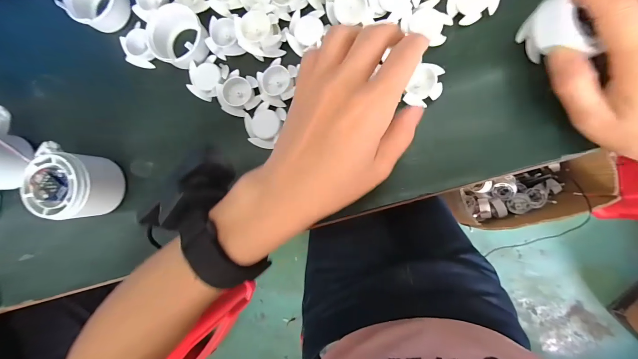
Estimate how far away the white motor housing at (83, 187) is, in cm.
25.8
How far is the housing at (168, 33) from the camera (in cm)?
26.2
